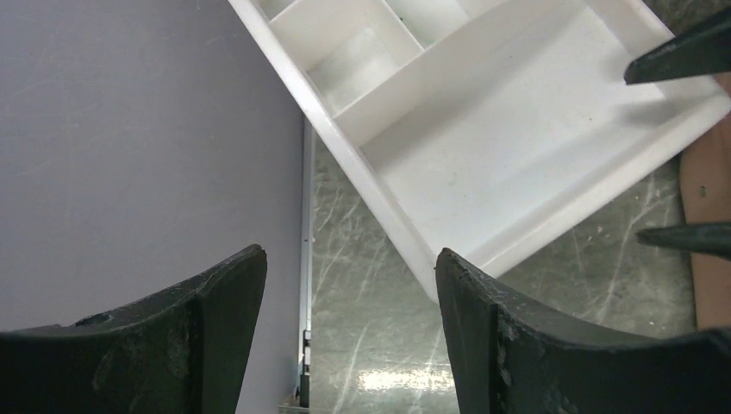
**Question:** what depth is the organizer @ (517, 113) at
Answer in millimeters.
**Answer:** 211

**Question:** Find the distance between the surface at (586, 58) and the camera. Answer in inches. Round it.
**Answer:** 8

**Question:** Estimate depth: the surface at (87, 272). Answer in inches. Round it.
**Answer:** 8

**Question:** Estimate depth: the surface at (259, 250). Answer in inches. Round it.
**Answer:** 6

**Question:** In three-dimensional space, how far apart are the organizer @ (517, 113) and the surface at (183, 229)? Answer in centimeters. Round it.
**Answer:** 24

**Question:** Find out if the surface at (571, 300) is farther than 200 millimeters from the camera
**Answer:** Yep

